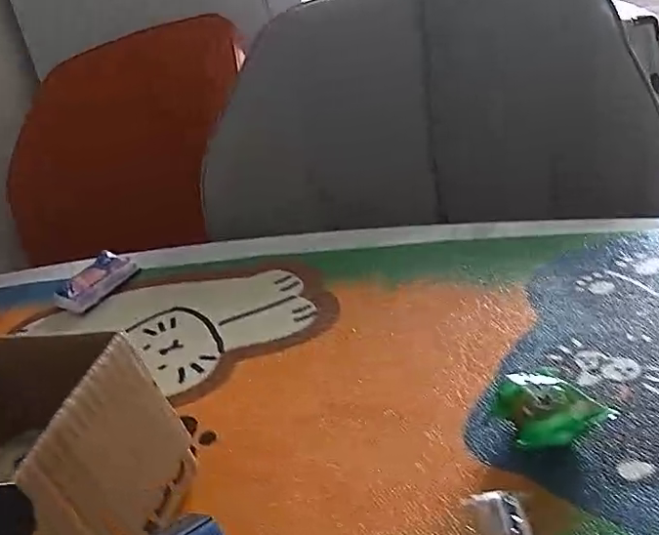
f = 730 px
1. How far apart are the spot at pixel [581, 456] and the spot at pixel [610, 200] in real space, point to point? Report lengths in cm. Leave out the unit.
34.0
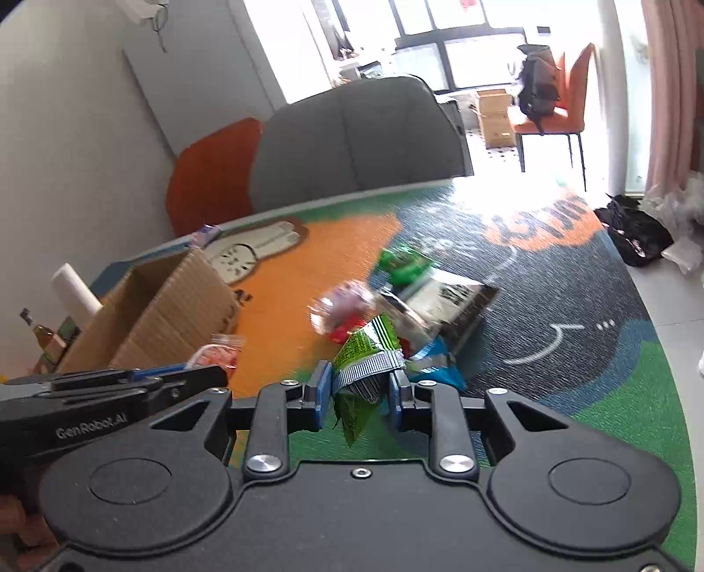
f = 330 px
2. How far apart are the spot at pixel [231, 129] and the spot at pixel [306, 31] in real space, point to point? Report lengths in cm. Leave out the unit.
52.9
